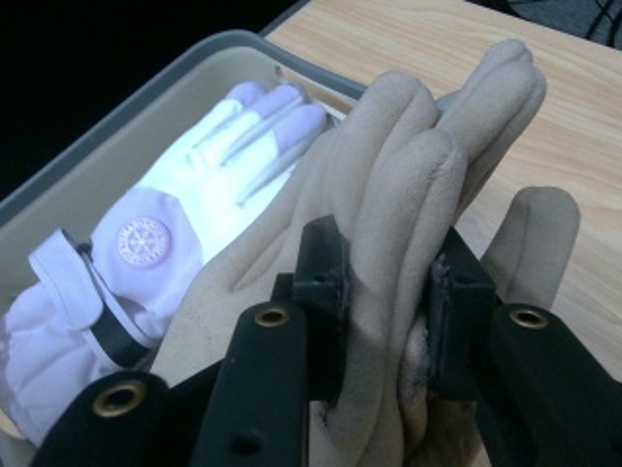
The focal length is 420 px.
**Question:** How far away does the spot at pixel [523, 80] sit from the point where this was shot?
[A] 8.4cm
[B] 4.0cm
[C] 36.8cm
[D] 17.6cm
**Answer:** A

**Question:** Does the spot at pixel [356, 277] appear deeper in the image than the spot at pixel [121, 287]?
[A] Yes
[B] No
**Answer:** B

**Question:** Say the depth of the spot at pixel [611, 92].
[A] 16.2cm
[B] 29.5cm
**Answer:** B

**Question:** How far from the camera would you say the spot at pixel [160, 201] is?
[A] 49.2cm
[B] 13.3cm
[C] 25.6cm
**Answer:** C

